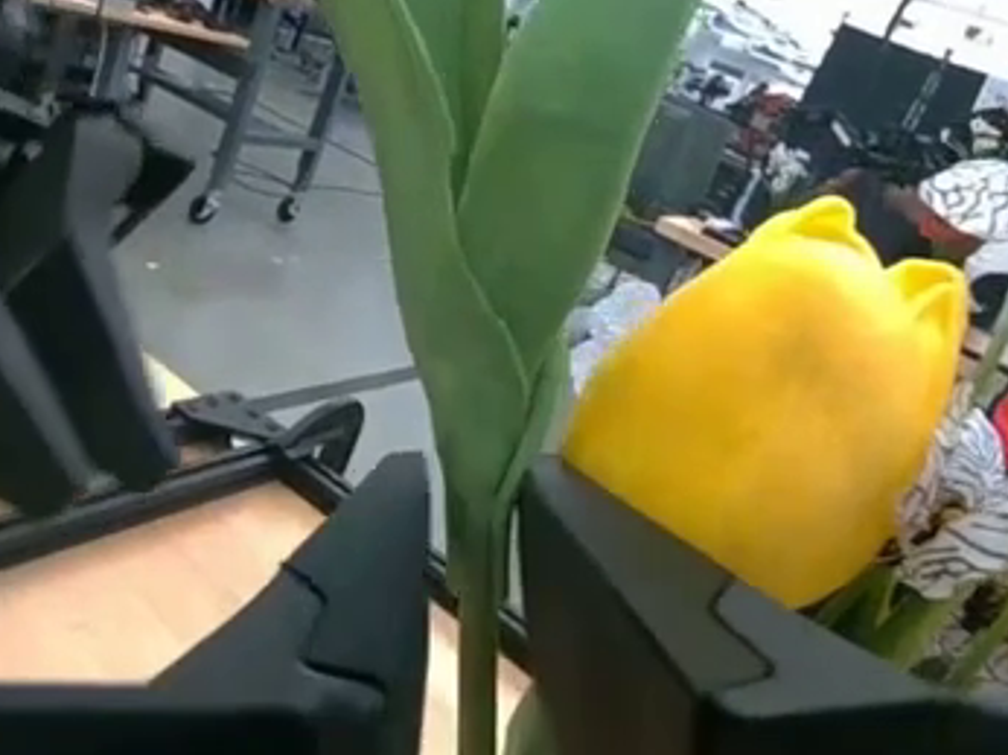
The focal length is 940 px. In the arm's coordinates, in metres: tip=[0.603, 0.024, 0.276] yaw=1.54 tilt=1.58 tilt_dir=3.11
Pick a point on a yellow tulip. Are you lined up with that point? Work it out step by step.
Yellow tulip: at (770, 389)
Going straight down, the gripper lands at: (469, 481)
Offset right in the picture: about 0.028 m
Offset up in the picture: about -0.001 m
Picture right, in the arm's axes = (cos(yaw), sin(yaw)) = (cos(1.54), sin(1.54)) = (0.031, 1.000)
Picture up, in the arm's axes = (-sin(yaw), cos(yaw)) = (-1.000, 0.031)
Move = offset right * picture right + offset up * picture up = 0.028 * (0.031, 1.000) + (-0.001) * (-1.000, 0.031) = (0.002, 0.028) m
Goal = tip + move = (0.603, 0.024) + (0.002, 0.028) = (0.605, 0.052) m
Distance to move = sqrt(0.002^2 + 0.028^2) = 0.028 m
Lined up (within 0.02 m)? 0.028 >= 0.02, so no
